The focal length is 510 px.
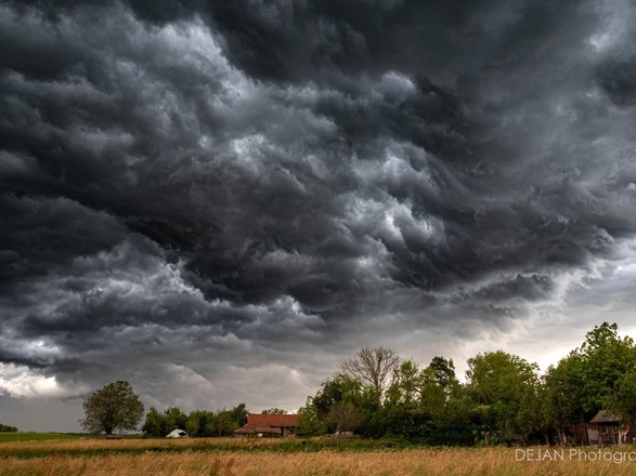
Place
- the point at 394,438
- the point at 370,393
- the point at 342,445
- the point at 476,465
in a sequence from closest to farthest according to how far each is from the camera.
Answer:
the point at 476,465, the point at 342,445, the point at 394,438, the point at 370,393

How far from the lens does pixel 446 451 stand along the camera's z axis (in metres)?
21.0

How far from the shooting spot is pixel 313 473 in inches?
504

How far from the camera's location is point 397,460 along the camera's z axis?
1553 centimetres

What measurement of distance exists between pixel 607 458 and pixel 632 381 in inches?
953

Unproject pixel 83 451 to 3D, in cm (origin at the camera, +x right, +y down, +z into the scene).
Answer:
(-2152, 1972, 4730)

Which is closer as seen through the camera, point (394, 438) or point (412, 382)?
point (394, 438)

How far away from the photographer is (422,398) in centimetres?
7009

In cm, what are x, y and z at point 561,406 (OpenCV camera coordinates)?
(2481, 1715, 5102)

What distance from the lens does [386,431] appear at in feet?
220

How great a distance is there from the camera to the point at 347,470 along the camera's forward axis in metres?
12.4

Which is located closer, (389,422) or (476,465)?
(476,465)

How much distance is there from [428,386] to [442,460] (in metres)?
60.9

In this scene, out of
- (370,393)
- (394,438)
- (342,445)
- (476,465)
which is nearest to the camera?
(476,465)

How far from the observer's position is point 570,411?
169 feet

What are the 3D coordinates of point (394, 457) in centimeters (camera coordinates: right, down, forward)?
(268, 763, 1758)

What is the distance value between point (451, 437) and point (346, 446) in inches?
657

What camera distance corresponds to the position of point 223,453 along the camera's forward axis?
23.7 meters

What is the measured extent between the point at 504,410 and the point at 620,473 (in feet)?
173

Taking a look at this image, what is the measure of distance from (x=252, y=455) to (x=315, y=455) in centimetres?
304

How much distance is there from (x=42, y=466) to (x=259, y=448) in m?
33.8

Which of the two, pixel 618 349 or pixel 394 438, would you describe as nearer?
pixel 618 349

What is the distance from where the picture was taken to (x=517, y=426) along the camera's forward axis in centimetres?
5856
